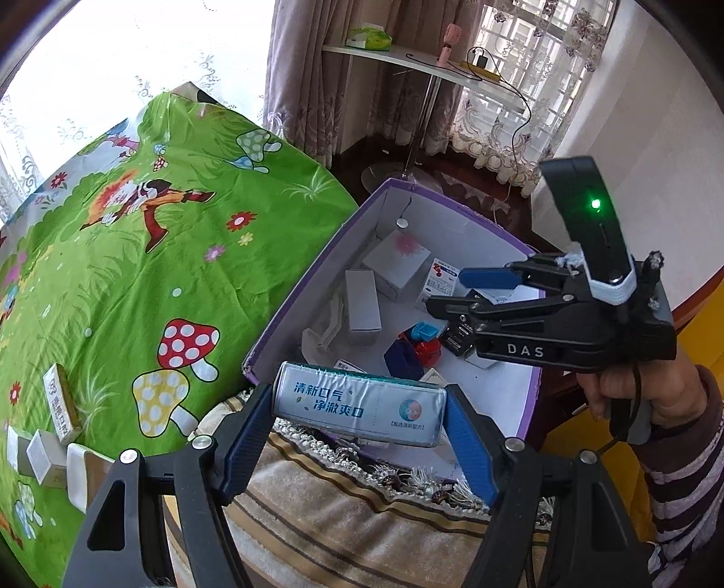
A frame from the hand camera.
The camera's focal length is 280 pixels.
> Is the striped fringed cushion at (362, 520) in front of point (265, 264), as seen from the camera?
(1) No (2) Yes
2
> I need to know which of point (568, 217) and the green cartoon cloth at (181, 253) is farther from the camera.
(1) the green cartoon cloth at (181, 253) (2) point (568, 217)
1
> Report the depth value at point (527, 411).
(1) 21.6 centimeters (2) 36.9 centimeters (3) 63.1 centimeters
1
